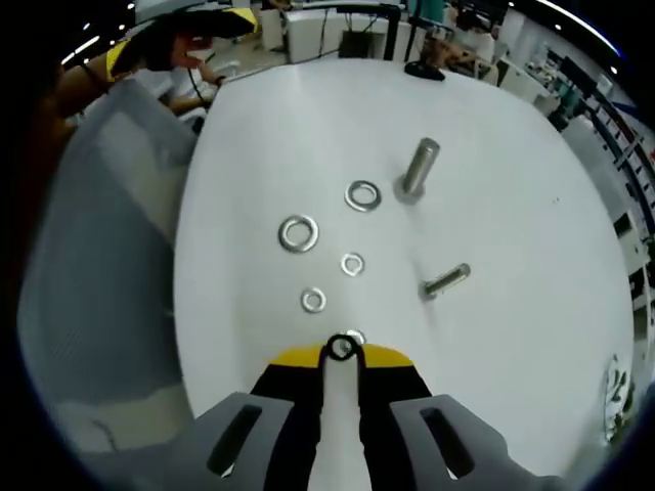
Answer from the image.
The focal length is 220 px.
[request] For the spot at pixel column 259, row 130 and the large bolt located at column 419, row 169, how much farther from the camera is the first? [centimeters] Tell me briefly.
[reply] The spot at pixel column 259, row 130 is 8.0 cm farther back.
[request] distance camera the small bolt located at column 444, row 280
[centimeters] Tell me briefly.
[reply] Estimated at 13.6 cm.
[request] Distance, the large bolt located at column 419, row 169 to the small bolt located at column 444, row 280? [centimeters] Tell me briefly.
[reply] I get 9.6 cm.
